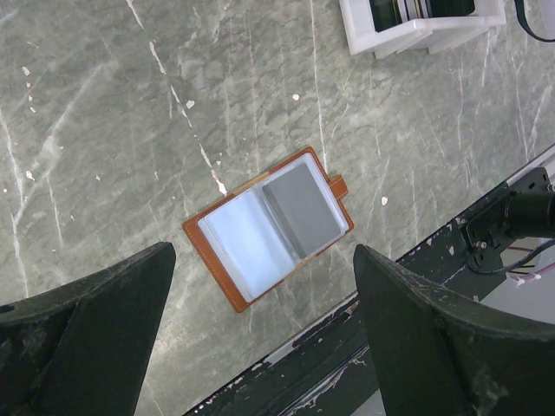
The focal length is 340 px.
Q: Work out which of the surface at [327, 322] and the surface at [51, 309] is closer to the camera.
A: The surface at [51, 309].
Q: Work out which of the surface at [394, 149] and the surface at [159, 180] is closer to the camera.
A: The surface at [159, 180].
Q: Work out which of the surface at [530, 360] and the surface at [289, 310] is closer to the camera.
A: The surface at [530, 360].
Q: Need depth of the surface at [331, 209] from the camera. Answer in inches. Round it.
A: 14 inches.
